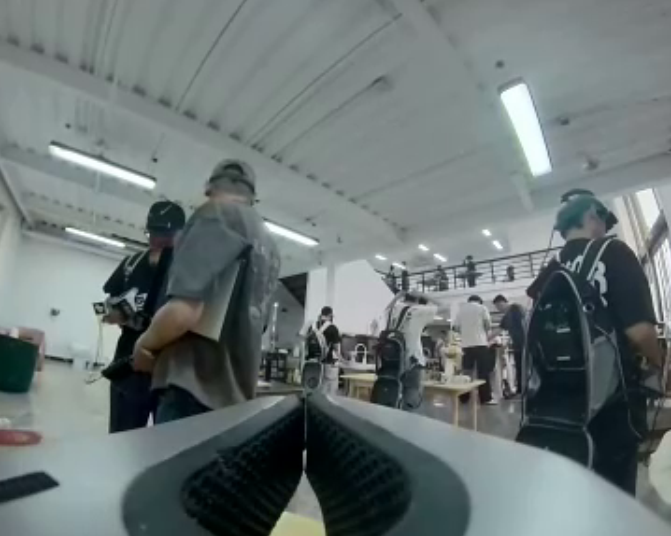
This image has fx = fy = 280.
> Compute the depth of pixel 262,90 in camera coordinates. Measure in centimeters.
Roughly 201.0 cm from the viewpoint.
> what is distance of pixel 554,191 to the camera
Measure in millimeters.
Depth: 2992 mm.
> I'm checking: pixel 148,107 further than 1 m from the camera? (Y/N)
Y
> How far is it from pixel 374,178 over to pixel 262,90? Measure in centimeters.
Looks like 165.4 cm.
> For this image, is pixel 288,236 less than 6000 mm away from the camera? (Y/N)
Y
